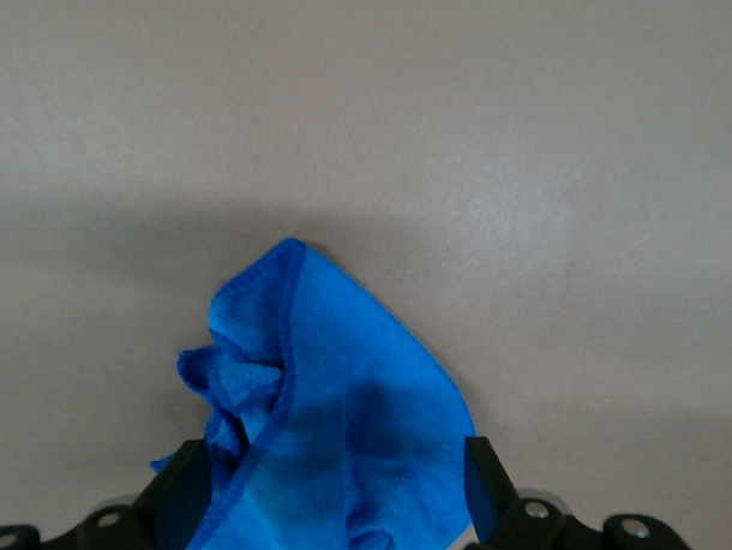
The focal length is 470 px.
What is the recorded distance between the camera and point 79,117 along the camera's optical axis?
7.66 inches

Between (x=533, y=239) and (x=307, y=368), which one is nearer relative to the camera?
(x=307, y=368)

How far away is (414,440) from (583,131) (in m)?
0.144

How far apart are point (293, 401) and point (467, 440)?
0.062 meters

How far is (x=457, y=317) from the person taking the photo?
20.2cm

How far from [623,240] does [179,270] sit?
192mm

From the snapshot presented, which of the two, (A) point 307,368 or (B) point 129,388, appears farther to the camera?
(B) point 129,388

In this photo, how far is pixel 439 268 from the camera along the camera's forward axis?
20.0 centimetres

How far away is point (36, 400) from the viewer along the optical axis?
0.685ft

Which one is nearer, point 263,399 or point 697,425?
point 263,399

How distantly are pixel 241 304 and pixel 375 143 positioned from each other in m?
0.085

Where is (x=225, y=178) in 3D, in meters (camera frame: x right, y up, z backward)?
(-0.060, 0.041, -0.197)

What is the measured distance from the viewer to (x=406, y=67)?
0.626 ft

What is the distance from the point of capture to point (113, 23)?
19.0cm

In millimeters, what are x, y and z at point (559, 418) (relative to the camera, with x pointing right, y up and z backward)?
(87, -65, -207)

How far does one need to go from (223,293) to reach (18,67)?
0.128m

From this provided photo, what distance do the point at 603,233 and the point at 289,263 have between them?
0.436ft

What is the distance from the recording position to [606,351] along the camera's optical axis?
8.02 inches

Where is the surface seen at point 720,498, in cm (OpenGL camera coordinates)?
(16.4, -10.4, -21.1)

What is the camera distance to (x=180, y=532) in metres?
0.126

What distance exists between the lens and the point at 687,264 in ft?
0.652
